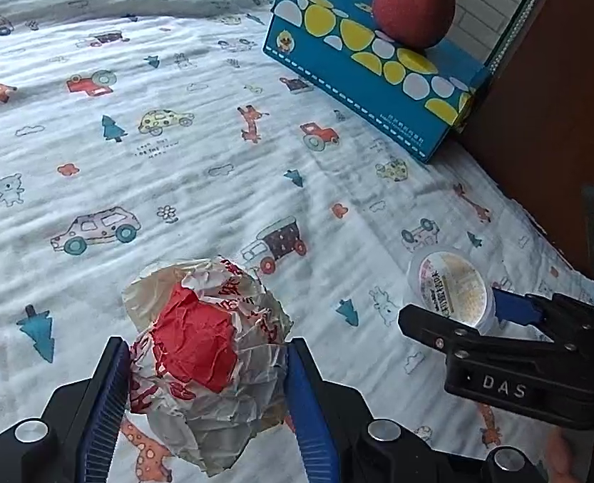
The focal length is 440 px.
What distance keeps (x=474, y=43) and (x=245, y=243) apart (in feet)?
3.33

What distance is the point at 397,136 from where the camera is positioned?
429 millimetres

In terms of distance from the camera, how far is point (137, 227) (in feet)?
0.81

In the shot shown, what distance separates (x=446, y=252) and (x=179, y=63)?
29.2 centimetres

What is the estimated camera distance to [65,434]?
0.223 ft

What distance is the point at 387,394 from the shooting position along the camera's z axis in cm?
24.3

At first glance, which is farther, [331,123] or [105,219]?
[331,123]

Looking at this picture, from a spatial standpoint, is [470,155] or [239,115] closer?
[239,115]

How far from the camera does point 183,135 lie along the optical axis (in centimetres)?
31.7

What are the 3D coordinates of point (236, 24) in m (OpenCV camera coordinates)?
(-0.065, -0.269, 0.494)

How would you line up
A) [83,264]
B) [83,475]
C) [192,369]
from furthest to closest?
[83,264] > [192,369] > [83,475]

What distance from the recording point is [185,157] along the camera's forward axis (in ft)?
0.99

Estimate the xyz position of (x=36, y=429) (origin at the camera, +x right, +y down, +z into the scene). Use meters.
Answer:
(-0.047, 0.036, 0.065)

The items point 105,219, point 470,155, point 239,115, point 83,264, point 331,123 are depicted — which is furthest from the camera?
point 470,155

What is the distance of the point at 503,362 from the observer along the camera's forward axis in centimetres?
18.3

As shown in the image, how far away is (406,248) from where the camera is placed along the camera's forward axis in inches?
13.07

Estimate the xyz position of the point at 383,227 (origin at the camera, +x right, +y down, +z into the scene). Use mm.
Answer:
(68, -10, 337)

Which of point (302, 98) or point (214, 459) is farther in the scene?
point (302, 98)

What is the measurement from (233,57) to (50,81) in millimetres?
197

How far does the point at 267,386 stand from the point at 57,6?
0.45m

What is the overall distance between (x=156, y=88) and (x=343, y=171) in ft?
0.57

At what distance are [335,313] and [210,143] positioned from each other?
0.521 ft

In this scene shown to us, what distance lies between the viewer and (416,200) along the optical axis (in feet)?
1.24
